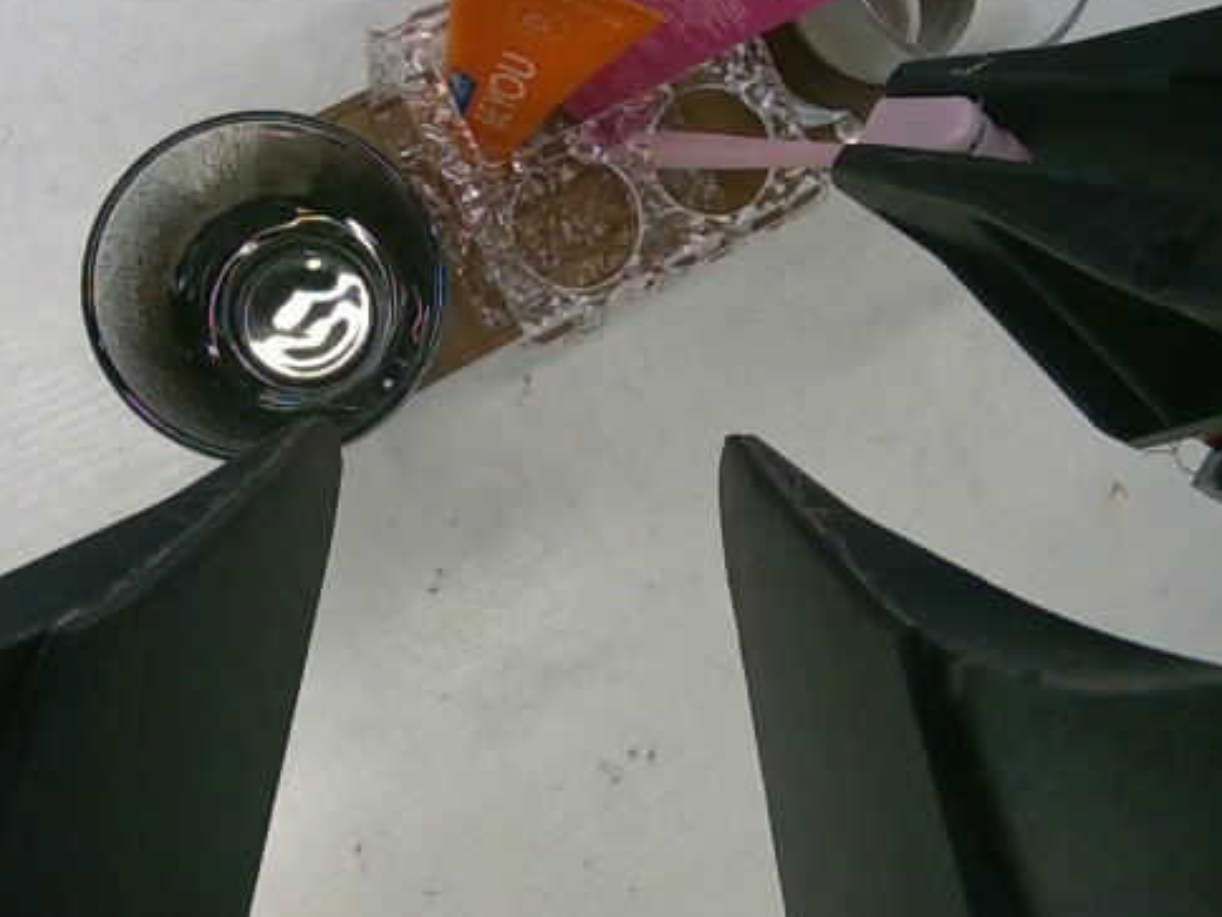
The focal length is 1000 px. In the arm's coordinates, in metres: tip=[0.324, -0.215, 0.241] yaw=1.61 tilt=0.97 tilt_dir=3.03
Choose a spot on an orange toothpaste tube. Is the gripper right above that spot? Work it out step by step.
Orange toothpaste tube: at (531, 29)
Where the gripper would land: (426, 422)
Gap right in the image ≈ 0.012 m
Gap up in the image ≈ 0.092 m
Image right, in the arm's axes = (cos(yaw), sin(yaw)) = (cos(1.61), sin(1.61)) = (-0.039, 0.999)
Image up, in the arm's axes = (-sin(yaw), cos(yaw)) = (-0.999, -0.039)
Move = gap right · image right + gap up · image up = 0.012 · (-0.039, 0.999) + 0.092 · (-0.999, -0.039) = (-0.092, 0.008) m
Goal = tip + move = (0.324, -0.215) + (-0.092, 0.008) = (0.232, -0.207) m
Distance to move = √((-0.092)² + 0.008²) = 0.092 m
Lined up (within 0.02 m)? 0.092 ≥ 0.02, so no
